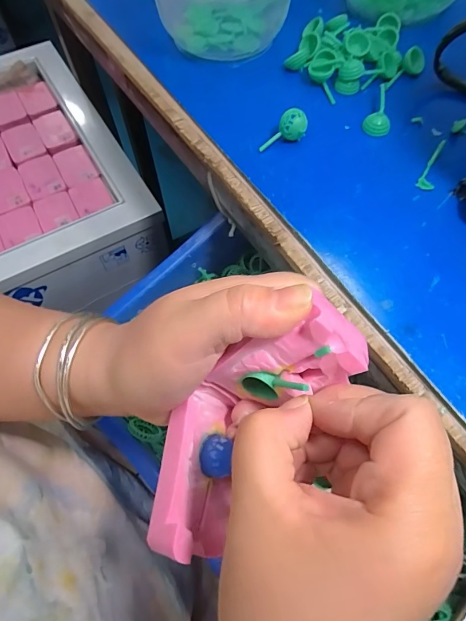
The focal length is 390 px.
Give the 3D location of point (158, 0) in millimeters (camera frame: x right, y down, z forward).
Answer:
(-59, -245, 311)

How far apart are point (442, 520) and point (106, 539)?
0.755ft

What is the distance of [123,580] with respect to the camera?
24.9cm

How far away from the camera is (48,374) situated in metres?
0.189

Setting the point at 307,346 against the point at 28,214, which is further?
the point at 28,214

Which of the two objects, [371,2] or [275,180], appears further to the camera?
[371,2]

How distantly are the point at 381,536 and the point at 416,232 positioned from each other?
0.196 m

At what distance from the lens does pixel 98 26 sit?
0.370m

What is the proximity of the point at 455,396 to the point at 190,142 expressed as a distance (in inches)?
9.62

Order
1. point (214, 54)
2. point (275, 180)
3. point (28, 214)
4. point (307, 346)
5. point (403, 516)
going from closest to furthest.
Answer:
point (403, 516) → point (307, 346) → point (275, 180) → point (214, 54) → point (28, 214)

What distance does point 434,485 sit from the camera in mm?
112

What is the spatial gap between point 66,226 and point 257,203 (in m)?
0.282

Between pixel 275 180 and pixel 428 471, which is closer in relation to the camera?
pixel 428 471

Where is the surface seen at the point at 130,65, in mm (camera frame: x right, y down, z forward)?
(-88, -210, 338)

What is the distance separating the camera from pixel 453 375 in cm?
20.5

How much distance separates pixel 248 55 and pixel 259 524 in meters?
0.355

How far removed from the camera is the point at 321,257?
244mm

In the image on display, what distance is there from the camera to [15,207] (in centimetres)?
49.1

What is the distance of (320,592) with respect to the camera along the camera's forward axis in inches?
4.23

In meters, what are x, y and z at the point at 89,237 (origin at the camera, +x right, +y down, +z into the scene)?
(-0.163, -0.083, 0.447)

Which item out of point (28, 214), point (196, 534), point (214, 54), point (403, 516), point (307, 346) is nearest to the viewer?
point (403, 516)

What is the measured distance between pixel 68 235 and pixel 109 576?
0.344 meters

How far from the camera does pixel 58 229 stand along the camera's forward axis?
45.3 centimetres
